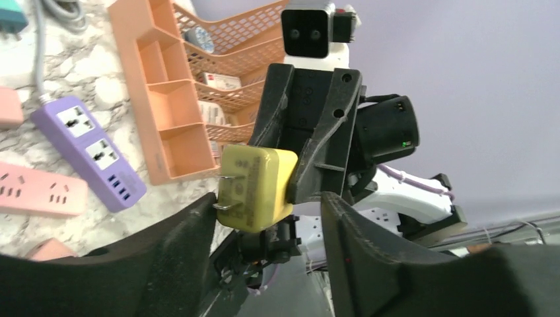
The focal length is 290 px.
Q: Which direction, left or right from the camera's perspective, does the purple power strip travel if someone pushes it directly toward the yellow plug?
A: right
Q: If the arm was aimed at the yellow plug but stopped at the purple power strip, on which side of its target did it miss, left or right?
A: left
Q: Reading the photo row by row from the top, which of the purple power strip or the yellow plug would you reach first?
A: the purple power strip
